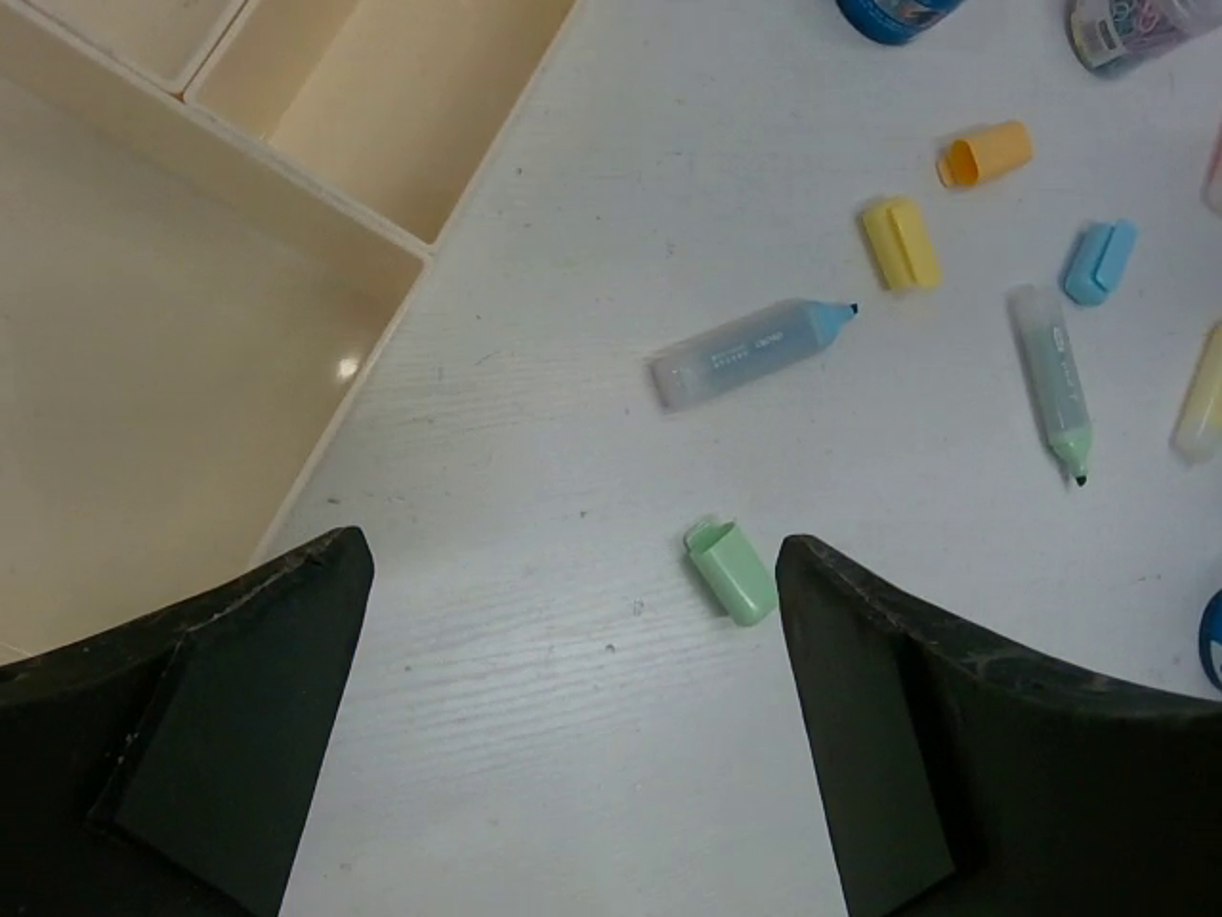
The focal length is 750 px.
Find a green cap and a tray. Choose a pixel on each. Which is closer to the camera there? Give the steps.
Green cap: at (730, 570), depth ≈ 30.4 cm
Tray: at (155, 383), depth ≈ 24.9 cm
Comparison: 24.9 < 30.4
Closer: tray
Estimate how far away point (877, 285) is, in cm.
35.3
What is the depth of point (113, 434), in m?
0.244
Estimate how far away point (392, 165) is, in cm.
27.7
